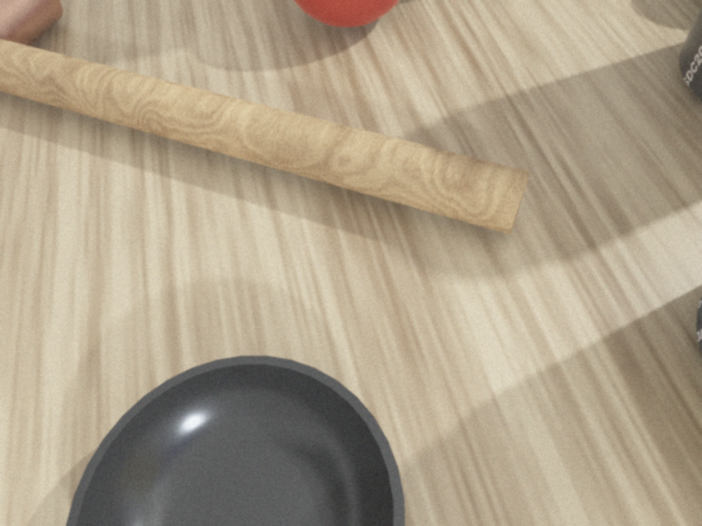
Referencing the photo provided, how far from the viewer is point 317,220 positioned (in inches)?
9.37

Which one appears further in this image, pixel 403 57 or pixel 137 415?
pixel 403 57

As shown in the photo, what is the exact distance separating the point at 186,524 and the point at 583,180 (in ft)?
0.646

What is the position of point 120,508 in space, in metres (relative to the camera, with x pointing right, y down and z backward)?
(-0.067, 0.072, -0.168)

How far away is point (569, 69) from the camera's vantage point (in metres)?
0.280

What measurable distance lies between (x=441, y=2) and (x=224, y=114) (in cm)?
15.1

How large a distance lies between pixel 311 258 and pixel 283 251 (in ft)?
0.038

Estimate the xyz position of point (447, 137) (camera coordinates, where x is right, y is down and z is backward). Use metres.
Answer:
(0.043, -0.057, -0.260)

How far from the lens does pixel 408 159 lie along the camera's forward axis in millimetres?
219

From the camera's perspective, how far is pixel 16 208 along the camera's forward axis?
252 mm

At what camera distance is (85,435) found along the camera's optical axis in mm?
194

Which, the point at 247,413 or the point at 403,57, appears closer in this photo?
the point at 247,413

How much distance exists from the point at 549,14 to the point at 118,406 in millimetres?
279

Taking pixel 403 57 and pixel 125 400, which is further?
pixel 403 57

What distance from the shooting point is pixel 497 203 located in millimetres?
210

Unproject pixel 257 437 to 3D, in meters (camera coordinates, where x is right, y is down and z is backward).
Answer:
(-0.030, 0.056, -0.185)

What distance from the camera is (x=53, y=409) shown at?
19.9 cm

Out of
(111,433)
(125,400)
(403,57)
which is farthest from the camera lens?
(403,57)

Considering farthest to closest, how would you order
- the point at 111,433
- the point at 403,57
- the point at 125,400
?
the point at 403,57, the point at 125,400, the point at 111,433

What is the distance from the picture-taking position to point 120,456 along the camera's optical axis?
17.1cm

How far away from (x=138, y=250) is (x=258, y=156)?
2.45 inches

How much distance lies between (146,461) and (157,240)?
3.72 inches

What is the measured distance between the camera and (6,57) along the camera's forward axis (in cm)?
27.2
